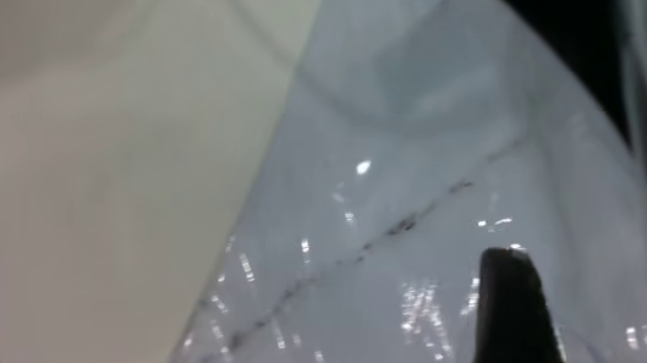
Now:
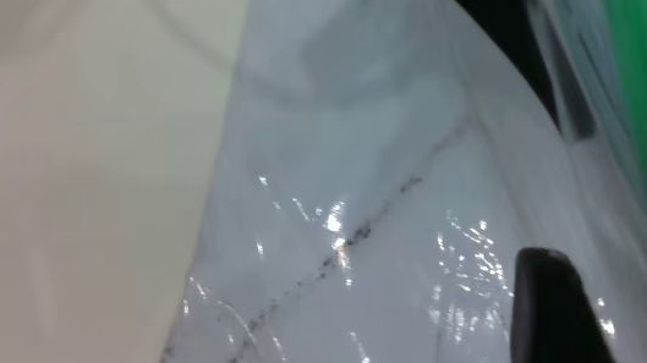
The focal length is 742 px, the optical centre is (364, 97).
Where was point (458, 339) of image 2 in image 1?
hidden
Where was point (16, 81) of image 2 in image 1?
[89, 39]
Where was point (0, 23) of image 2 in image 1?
out of view
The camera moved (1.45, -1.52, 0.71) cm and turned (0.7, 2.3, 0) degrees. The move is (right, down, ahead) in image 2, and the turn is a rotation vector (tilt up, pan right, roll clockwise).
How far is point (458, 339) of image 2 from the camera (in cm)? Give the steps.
In image 1: hidden, so can't triangulate
Estimated depth ≈ 25.2 cm
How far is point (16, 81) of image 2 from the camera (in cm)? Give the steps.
In image 1: (89, 39)
Lens distortion: small
With the camera's turn undone = (89, 39) rotated by (-0.7, -2.3, 0) degrees = (55, 47)
Disparity in x = 55 - 16 = 39 px
Pixels from centre = 55 - 364 = -309 px
Depth = (focal length * move right - pixels from centre * move ahead) / disparity = (742 * 1.45 - (-309) * 0.71) / 39 = (1075.9 - (-219.39)) / 39 = 1295.29 / 39 = 33.2 cm
